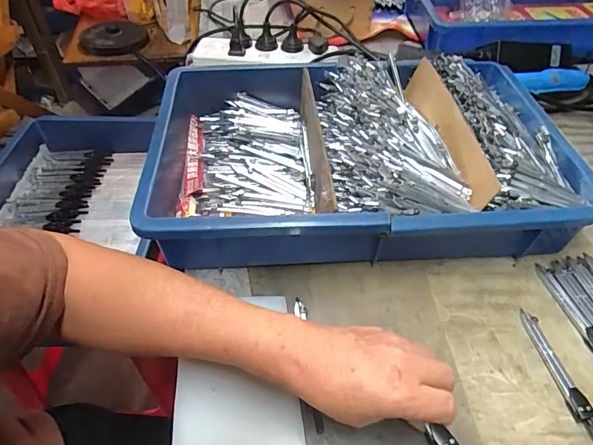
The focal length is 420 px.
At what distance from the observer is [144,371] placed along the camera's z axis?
62.5cm

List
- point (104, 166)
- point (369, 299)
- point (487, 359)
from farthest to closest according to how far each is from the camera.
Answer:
point (104, 166) > point (369, 299) > point (487, 359)

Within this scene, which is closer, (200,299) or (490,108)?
(200,299)

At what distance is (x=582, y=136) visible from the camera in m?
0.559

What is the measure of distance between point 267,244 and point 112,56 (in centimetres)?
73.7

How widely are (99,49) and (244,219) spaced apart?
754mm

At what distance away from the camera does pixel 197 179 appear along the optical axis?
0.484 m

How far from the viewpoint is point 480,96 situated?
0.447m

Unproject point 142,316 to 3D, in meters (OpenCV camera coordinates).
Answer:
(-0.103, 0.063, 0.283)

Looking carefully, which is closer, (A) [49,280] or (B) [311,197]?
(A) [49,280]

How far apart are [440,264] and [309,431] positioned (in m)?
0.206

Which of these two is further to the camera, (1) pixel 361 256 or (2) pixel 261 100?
(2) pixel 261 100

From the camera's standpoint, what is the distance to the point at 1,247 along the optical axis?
257 millimetres

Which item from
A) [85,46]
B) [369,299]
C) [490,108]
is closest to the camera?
[369,299]

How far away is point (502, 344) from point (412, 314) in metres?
0.078

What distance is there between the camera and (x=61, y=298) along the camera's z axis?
28.3 centimetres

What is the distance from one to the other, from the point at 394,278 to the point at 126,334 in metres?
0.242

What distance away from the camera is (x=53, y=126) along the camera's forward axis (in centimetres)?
72.1

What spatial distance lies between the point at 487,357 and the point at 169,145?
412 millimetres

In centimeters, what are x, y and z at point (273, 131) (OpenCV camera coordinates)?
(-2.8, -11.1, 51.9)

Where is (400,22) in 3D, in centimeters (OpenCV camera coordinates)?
(19.9, -38.3, 81.4)

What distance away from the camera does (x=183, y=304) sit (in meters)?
0.293

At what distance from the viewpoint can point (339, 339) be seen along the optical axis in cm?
29.1
